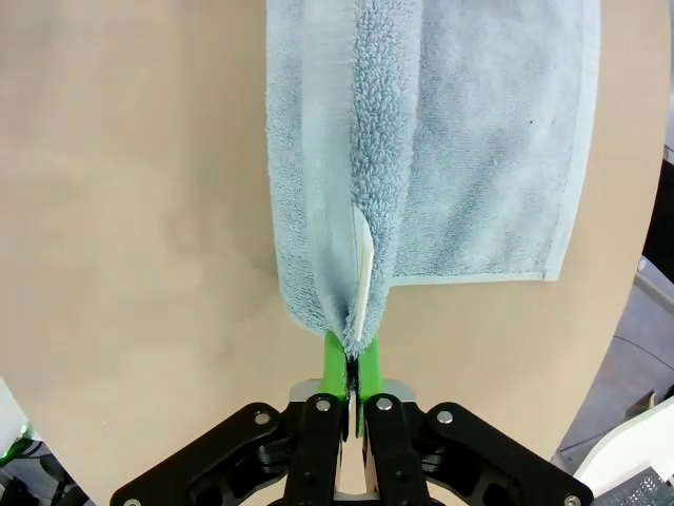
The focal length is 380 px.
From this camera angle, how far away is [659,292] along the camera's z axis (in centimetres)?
125.0

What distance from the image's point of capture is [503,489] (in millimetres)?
77

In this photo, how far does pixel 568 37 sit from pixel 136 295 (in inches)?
12.93

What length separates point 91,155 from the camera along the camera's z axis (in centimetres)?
18.3

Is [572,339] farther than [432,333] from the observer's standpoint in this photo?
Yes

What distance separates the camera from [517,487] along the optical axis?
0.239 ft

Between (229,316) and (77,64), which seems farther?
(229,316)

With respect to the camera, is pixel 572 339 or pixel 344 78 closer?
pixel 344 78

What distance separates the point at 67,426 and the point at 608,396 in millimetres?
2708

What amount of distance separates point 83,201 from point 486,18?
10.28 inches

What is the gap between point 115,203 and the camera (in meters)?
0.197

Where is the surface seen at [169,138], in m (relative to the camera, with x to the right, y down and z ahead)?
(-0.093, -0.066, 0.187)

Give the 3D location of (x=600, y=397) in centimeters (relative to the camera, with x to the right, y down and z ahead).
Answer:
(166.5, 87.8, 190.1)

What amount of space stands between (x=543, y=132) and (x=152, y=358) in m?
0.310

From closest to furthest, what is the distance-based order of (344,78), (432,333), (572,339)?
(344,78), (432,333), (572,339)

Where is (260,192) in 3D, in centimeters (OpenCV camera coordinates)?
(-4.4, -3.8, 20.8)

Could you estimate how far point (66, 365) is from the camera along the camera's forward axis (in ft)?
0.794

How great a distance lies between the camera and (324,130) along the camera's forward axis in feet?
0.389

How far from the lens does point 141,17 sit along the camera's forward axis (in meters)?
0.155

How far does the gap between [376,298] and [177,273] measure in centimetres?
14.1

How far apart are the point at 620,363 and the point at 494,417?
2.159 m

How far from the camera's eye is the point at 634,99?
208 millimetres

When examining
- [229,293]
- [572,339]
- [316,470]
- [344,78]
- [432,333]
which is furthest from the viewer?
[572,339]
